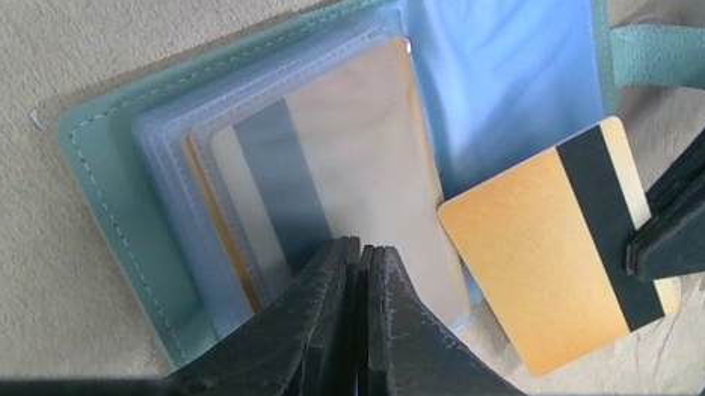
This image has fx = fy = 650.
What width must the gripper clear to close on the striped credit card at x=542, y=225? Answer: Approximately 53 mm.
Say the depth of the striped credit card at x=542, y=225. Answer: It's 182 mm away.
